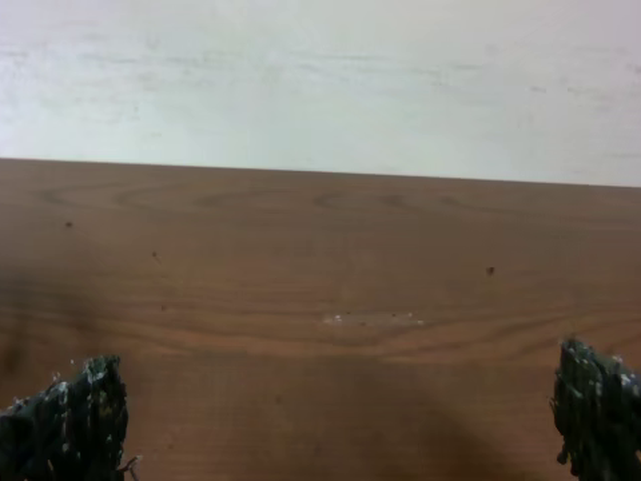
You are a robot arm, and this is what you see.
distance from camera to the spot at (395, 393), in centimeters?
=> roughly 29.3 cm
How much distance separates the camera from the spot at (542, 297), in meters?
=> roughly 0.383 m
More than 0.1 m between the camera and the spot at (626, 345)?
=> yes
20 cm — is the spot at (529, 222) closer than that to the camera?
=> no
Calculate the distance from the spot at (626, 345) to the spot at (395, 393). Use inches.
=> roughly 7.8 in
